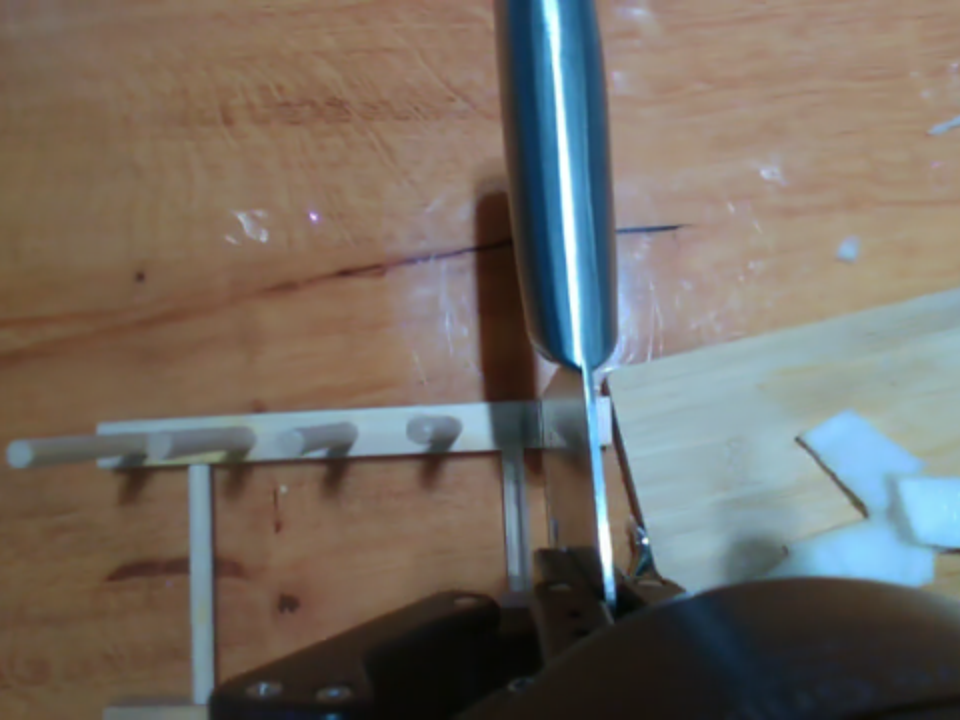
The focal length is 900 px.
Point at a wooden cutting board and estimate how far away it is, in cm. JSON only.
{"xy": [767, 401], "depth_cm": 34.9}
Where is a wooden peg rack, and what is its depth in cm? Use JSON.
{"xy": [305, 435], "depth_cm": 36.7}
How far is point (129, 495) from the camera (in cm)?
39.4
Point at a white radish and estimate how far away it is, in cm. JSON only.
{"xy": [911, 511], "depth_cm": 32.4}
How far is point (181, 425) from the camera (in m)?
0.390
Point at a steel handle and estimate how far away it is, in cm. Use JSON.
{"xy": [559, 181], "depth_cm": 17.8}
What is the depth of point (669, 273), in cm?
37.5
